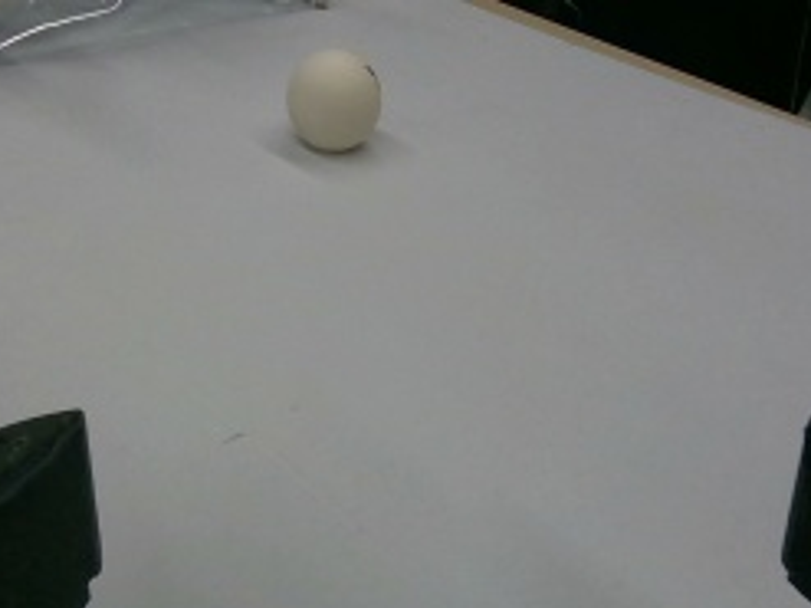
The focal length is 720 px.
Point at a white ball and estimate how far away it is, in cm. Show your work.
Location: (336, 87)
Edges: (333, 50), (333, 149)
Apparent span = 149 − 50 = 99 px
True span ≈ 3.9 cm
Distance = focal length × true span ÷ apparent span = 720 × 3.9 ÷ 99 = 28.4 cm
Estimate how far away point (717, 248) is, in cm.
29.1
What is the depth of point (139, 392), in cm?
19.3
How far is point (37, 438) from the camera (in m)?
0.079
